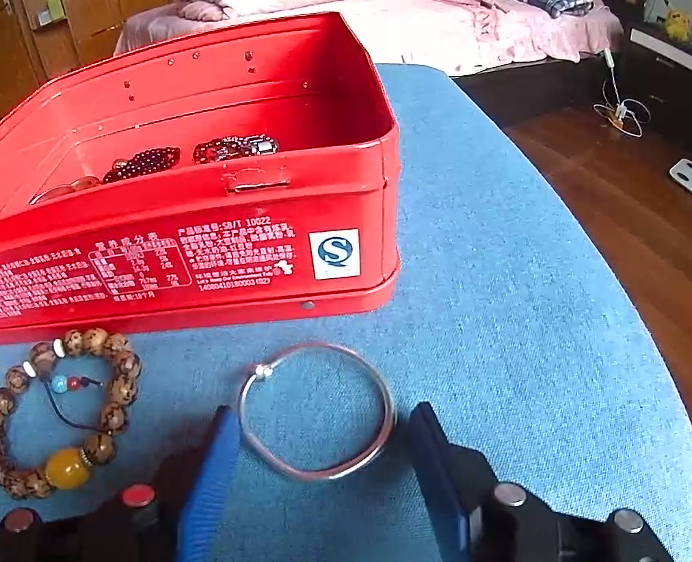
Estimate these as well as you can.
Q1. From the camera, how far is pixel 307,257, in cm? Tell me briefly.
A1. From the lens, pixel 307,257 is about 13.4 cm away.

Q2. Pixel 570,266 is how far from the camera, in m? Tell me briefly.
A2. Pixel 570,266 has a depth from the camera of 0.169 m.

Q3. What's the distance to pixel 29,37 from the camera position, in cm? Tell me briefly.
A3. The z-distance from the camera to pixel 29,37 is 224.6 cm.

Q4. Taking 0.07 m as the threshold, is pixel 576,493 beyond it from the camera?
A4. Yes

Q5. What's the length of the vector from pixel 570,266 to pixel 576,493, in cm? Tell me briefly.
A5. The real-world distance between pixel 570,266 and pixel 576,493 is approximately 10.1 cm.

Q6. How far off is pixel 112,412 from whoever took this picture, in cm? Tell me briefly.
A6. The depth of pixel 112,412 is 11.8 cm.

